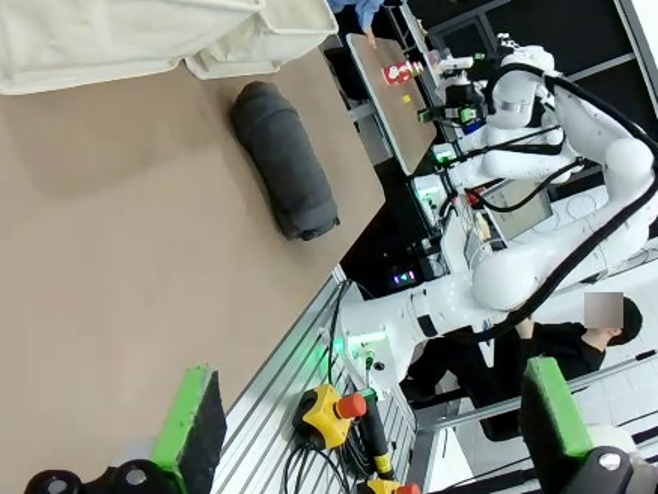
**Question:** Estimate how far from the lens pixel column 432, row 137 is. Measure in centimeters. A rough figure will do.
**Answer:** 277 cm.

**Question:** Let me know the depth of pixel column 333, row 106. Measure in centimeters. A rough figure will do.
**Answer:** 109 cm.

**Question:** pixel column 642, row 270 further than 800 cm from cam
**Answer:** No.

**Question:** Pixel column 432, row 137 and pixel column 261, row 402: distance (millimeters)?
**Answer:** 2234 mm.

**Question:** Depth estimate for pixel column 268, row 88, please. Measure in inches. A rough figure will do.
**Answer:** 27 in.

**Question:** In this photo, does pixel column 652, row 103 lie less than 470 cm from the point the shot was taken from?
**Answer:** Yes.

